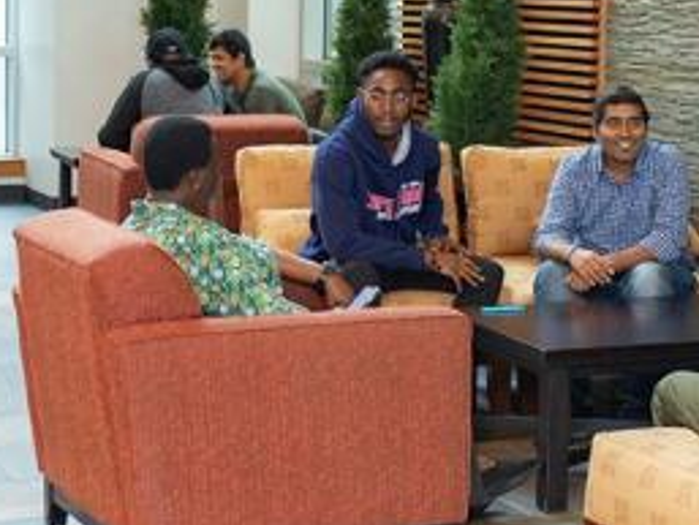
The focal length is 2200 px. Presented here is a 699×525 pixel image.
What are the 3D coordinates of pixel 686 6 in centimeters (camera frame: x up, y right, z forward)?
(102, 134, 872)

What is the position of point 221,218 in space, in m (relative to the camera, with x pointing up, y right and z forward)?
(0.18, -0.54, 9.24)

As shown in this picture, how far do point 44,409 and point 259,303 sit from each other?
2.80 ft

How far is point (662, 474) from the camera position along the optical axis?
199 inches

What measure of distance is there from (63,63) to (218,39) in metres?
4.17

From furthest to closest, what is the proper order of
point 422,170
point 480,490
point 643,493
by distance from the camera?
point 422,170 → point 480,490 → point 643,493

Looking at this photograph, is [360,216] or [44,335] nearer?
[44,335]

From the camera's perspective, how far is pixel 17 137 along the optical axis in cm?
1553

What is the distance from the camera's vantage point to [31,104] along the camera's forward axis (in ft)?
49.4

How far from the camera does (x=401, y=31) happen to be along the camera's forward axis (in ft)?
38.4

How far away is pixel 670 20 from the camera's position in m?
8.86

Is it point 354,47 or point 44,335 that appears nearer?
point 44,335

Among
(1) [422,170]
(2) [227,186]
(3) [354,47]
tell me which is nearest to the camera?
(1) [422,170]

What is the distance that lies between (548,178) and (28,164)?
7380mm

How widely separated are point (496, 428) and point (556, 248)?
0.87 m

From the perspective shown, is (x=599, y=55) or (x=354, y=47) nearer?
(x=599, y=55)

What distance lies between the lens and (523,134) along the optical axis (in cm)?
1021

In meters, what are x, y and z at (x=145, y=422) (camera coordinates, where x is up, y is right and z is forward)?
(-0.39, -0.49, 5.31)

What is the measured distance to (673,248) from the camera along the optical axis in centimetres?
756

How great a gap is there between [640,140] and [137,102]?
347 cm

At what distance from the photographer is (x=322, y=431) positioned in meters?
5.50

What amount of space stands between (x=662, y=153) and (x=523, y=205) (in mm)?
952

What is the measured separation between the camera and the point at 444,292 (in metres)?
7.43
